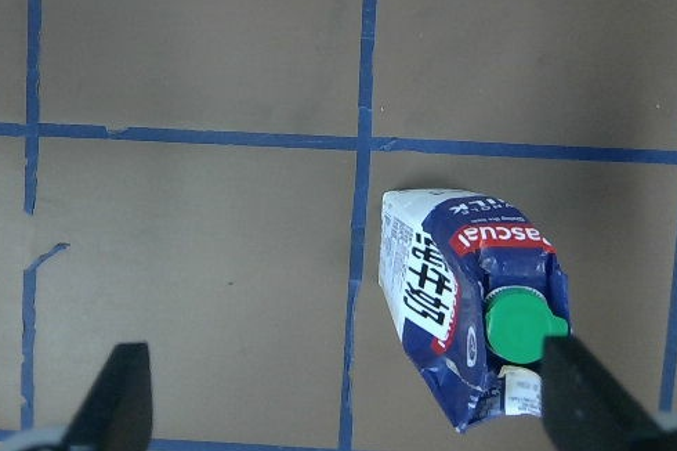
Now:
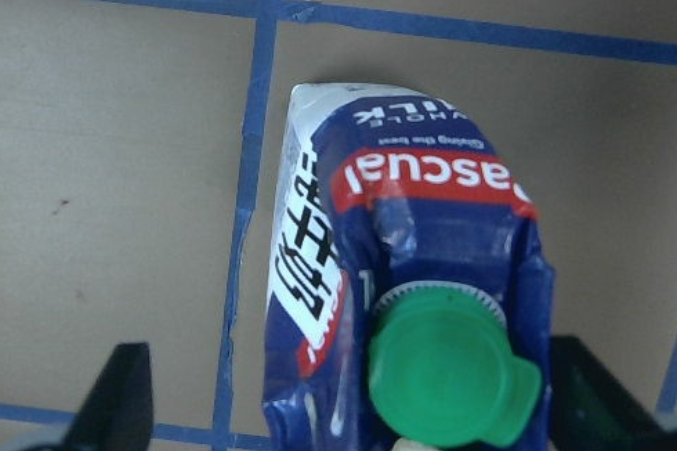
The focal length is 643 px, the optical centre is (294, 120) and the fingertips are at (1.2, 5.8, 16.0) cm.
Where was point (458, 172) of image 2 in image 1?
[514, 233]
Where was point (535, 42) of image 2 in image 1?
[540, 153]
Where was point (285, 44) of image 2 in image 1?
[377, 166]
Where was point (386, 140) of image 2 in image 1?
[475, 220]
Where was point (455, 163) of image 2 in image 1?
[512, 229]
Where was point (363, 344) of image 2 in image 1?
[483, 315]
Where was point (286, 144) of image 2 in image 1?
[393, 231]
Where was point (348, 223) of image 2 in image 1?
[467, 260]
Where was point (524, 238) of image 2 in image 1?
[551, 262]
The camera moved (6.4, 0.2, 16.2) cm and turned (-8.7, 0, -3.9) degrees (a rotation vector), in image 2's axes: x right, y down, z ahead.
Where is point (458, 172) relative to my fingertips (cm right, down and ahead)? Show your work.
Same point in image 1: (514, 233)
Lens distortion: small
With the camera's turn undone = (514, 233) rotated by (8.7, 0, 3.9) degrees = (506, 149)
Parallax in x = 506 - 458 = 48 px
Pixels from centre = 506 - 294 = 212 px
Depth = (focal length * move right - pixels from centre * move ahead) / parallax = (643 * 6.4 - 212 * 16.2) / 48 = (4115.2 - 3434.4) / 48 = 680.8 / 48 = 14.2 cm
Right of the camera = (x - centre x) * depth / focal length = (458 - 294) * 14.2 / 643 = 3.6 cm
Down from the camera = (y - centre y) * depth / focal length = (172 - 120) * 14.2 / 643 = 1.1 cm
Offset = (right, down, depth) - fingertips = (3.6, 1.1, 14.2) - (1.2, 5.8, 16.0) = (2.4, -4.7, -1.8) cm
Between the fingers? no
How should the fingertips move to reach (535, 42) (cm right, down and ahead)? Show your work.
Same point in image 1: (540, 153)
Lens distortion: small
With the camera's turn undone = (540, 153) rotated by (8.7, 0, 3.9) degrees = (541, 72)
Parallax in y = 72 - 42 = 30 px
Pixels from centre = 72 - 120 = -48 px
Depth = (focal length * move down - pixels from centre * move ahead) / parallax = (643 * 0.2 - (-48) * 16.2) / 30 = (128.6 - (-777.6)) / 30 = 906.2 / 30 = 30.2 cm
Right of the camera = (x - centre x) * depth / focal length = (535 - 294) * 30.2 / 643 = 11.3 cm
Down from the camera = (y - centre y) * depth / focal length = (42 - 120) * 30.2 / 643 = -3.7 cm
Offset = (right, down, depth) - fingertips = (11.3, -3.7, 30.2) - (1.2, 5.8, 16.0) = (10.1, -9.5, 14.2) cm
Between the fingers? no
